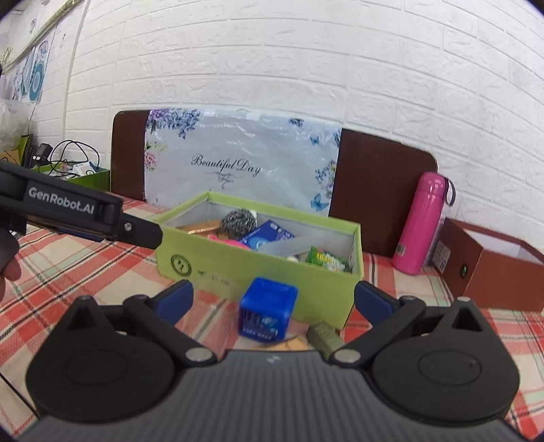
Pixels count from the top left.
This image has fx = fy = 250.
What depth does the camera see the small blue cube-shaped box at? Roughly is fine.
about 10 inches
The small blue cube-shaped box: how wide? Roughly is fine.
about 2 inches
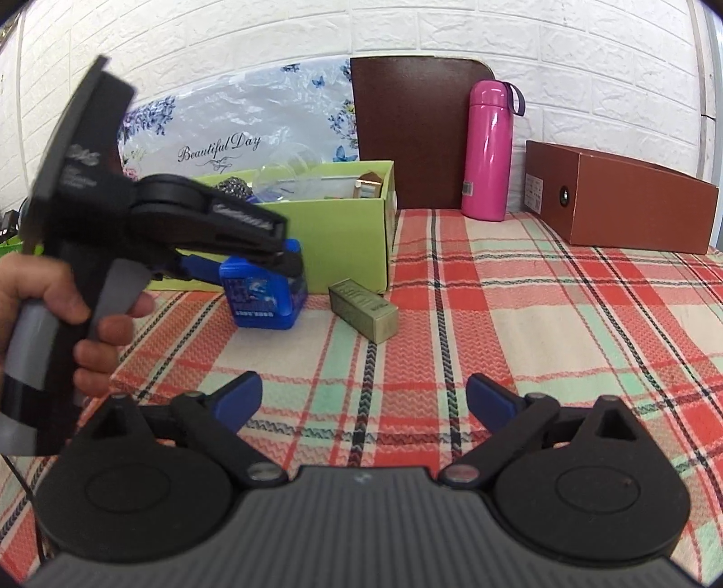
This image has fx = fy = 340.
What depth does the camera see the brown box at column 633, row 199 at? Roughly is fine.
about 12 inches
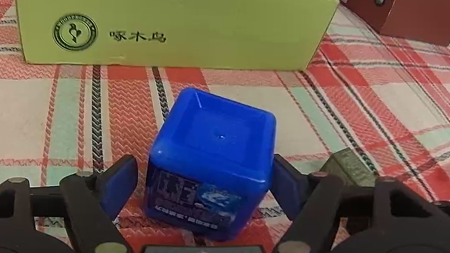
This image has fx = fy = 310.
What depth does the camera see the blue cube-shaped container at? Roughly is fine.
about 5 inches
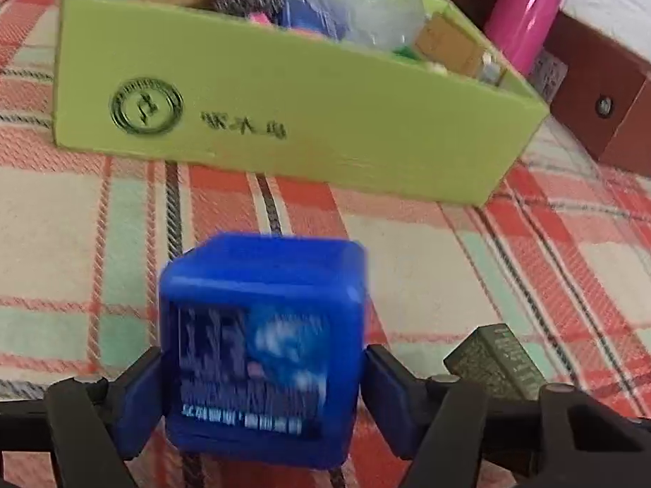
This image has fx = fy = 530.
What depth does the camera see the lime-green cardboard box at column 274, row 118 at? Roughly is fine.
about 10 inches
